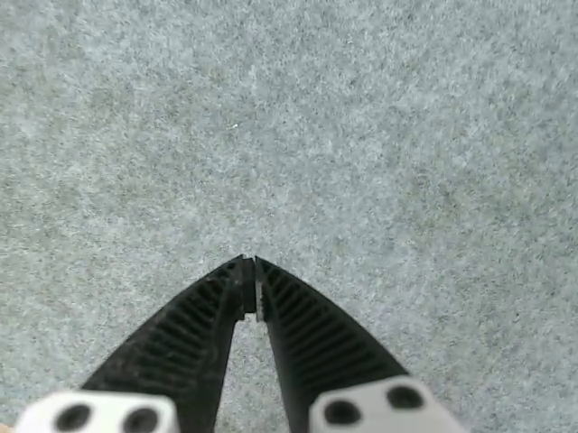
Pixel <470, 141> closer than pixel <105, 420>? No
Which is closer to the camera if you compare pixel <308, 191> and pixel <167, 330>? pixel <167, 330>
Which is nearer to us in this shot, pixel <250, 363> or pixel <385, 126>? pixel <385, 126>
